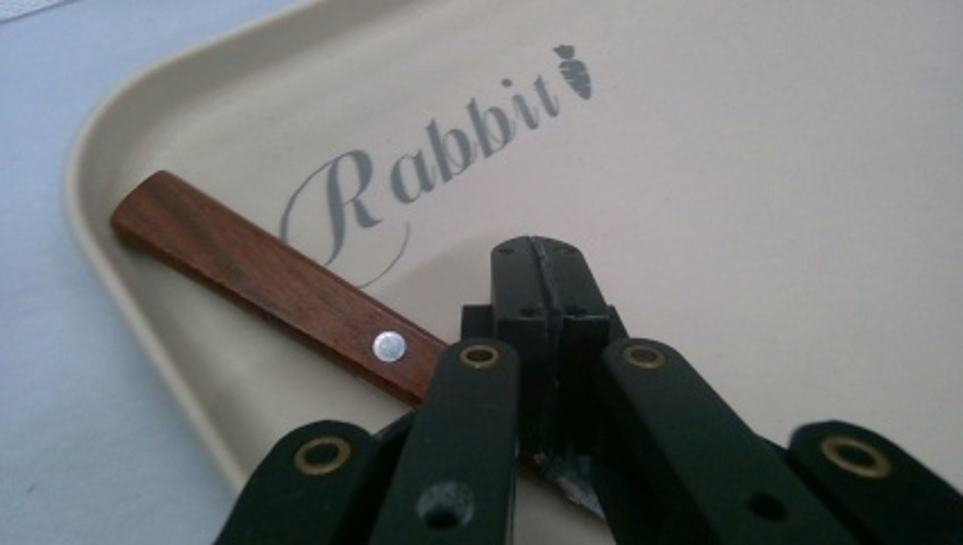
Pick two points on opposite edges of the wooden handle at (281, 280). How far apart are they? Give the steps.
Actual span ≈ 1.5 cm
Opposite edges: (262, 315), (298, 252)
Apparent span = √((298 − 262)² + (315 − 252)²) = 73 px
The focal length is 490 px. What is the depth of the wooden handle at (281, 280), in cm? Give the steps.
Depth = focal length × actual span ÷ apparent span = 490 × 1.5 ÷ 73 = 10.1 cm
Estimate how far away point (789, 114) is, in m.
0.152
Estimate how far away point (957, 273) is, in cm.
14.0
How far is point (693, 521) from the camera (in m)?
0.048
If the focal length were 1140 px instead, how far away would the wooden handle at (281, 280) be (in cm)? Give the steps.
Depth = focal length × actual span ÷ apparent span = 1140 × 1.5 ÷ 73 = 23.4 cm
